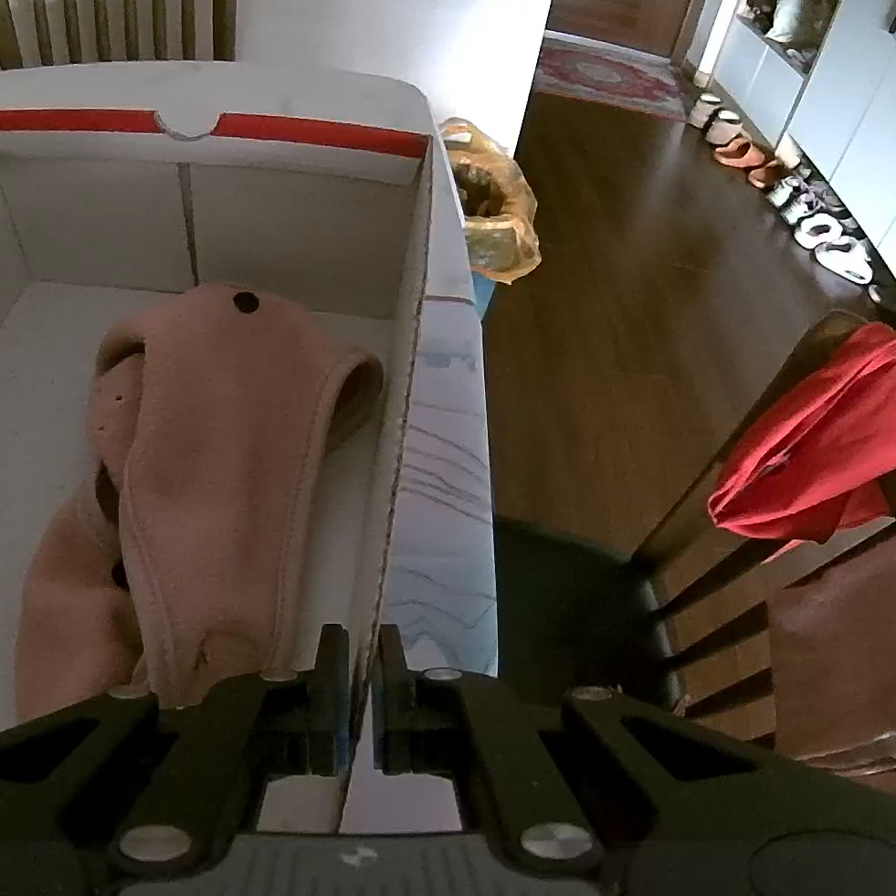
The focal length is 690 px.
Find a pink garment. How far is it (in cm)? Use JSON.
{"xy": [163, 580], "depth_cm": 20.1}
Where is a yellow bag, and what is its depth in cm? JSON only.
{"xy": [498, 201], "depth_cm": 122.6}
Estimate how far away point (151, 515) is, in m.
0.21
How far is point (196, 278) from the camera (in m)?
0.32
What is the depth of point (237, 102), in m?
0.44
